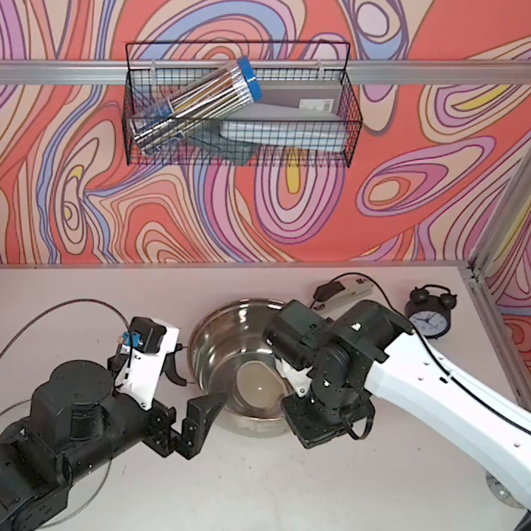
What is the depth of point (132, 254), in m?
1.244
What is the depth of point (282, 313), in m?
0.630
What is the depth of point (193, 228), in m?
1.196
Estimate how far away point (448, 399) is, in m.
0.493
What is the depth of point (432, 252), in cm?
126.0
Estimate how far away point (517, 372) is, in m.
1.093
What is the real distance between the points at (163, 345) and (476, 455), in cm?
31.1
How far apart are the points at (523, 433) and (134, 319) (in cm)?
36.8
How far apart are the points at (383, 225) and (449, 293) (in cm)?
22.7
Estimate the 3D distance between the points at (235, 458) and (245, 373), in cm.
14.8
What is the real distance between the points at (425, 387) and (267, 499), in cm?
46.7
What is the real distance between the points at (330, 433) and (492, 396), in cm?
22.6
